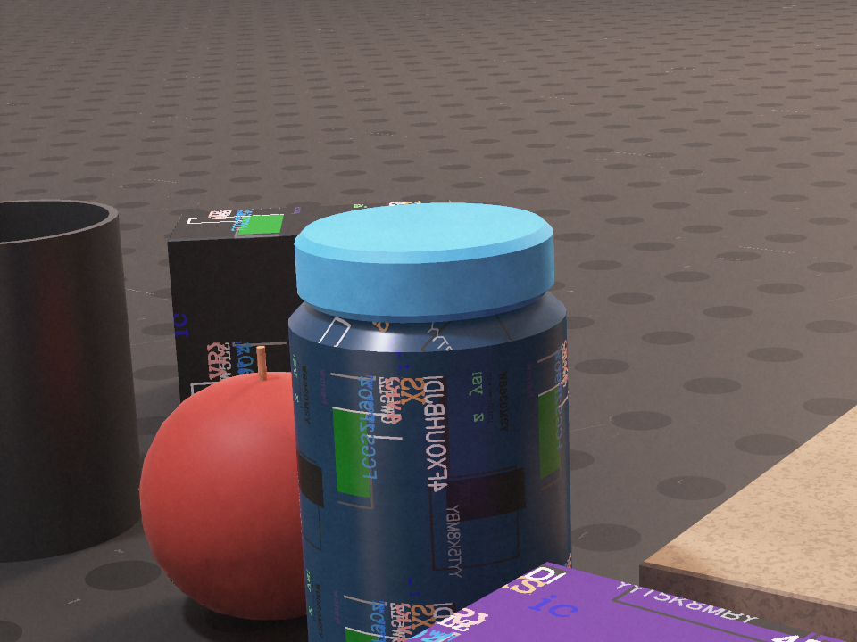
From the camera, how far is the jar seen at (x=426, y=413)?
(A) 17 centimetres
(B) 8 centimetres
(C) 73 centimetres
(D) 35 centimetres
(D)
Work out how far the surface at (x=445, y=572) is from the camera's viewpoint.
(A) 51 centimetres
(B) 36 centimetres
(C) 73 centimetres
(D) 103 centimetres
(B)
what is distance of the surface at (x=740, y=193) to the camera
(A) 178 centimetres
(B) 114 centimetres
(B)
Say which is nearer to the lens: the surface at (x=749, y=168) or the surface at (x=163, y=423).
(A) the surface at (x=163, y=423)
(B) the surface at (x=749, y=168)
(A)
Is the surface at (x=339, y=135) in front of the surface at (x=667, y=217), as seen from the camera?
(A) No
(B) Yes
(A)
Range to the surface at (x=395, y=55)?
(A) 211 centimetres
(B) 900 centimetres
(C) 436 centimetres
(A)
